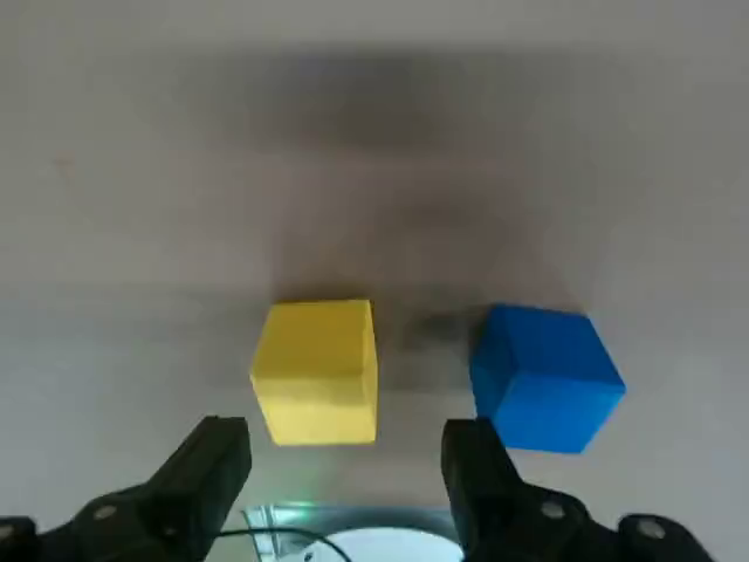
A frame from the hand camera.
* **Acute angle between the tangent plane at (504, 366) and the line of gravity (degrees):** 3
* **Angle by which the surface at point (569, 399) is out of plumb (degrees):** 88
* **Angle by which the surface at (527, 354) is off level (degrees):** 89
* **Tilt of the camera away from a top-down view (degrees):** 35
